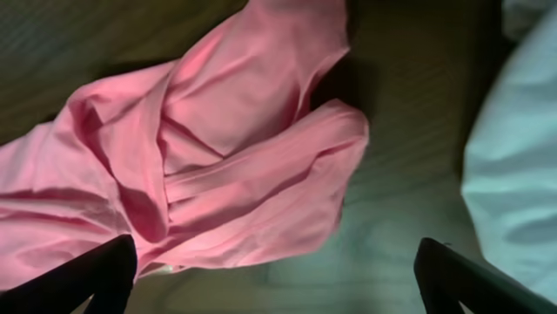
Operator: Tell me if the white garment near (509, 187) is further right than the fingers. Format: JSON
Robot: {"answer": true}
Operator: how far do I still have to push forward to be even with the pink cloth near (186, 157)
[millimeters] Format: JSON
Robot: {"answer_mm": 143}
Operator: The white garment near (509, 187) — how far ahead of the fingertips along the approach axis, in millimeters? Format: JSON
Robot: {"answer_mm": 69}
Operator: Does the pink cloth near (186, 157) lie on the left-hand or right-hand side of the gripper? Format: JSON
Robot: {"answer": "left"}
